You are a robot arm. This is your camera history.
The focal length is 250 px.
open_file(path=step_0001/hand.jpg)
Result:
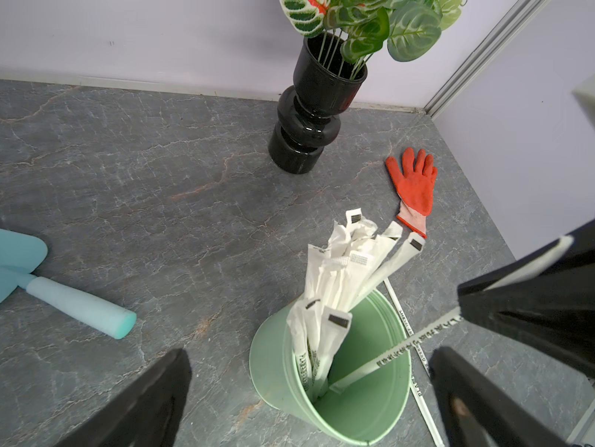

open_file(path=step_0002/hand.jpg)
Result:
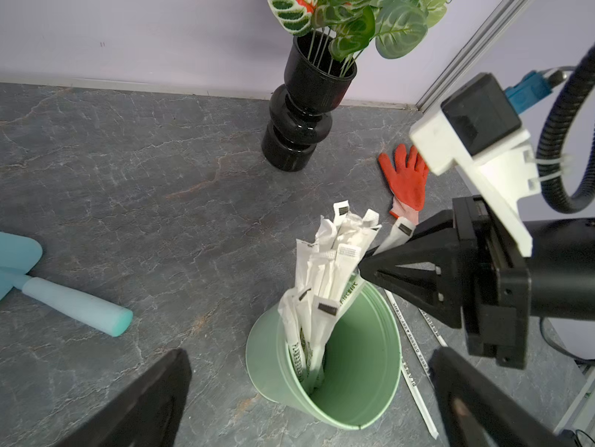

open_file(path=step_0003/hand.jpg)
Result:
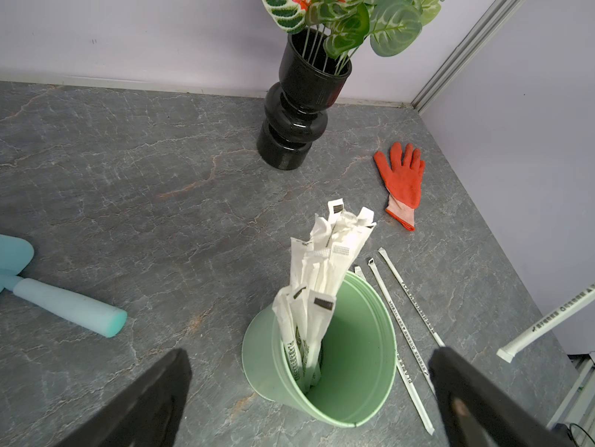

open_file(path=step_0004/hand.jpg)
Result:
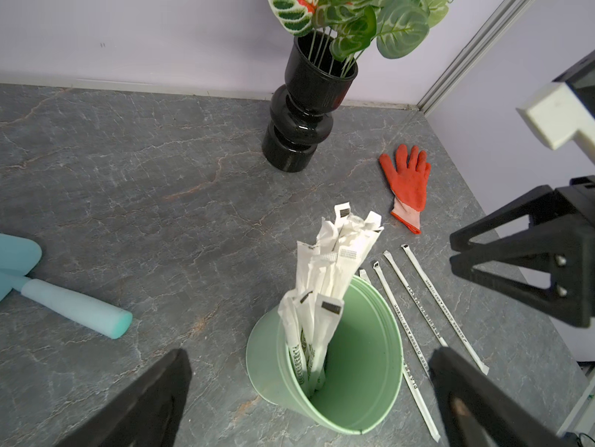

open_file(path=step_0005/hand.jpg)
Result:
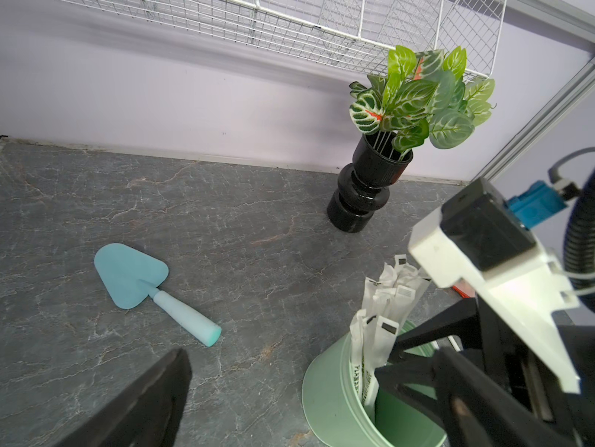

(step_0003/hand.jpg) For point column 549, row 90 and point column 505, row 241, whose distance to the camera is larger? Point column 505, row 241
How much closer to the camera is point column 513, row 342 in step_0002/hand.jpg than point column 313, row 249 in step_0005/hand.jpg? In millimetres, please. 343 millimeters
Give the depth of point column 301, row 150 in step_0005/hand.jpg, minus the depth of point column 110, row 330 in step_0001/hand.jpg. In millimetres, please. 346 millimeters
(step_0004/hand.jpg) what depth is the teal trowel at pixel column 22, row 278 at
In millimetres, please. 260 millimeters
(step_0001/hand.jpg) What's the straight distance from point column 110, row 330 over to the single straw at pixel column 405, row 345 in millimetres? 265 millimeters
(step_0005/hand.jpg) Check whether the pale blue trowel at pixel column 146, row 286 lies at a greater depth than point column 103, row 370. Yes
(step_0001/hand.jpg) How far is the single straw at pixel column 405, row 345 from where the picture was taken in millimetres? 163 millimeters
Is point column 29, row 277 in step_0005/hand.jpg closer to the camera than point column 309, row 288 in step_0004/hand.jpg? No
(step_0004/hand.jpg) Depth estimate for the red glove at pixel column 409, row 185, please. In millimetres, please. 536 millimeters
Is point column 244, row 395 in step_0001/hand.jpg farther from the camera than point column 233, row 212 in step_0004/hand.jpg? No
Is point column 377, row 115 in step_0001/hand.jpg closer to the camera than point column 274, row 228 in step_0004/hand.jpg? No
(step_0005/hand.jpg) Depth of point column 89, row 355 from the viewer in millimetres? 307 millimeters
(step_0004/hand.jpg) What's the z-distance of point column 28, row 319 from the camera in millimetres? 257 millimeters
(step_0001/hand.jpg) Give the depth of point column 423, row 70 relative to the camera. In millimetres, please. 617 millimeters
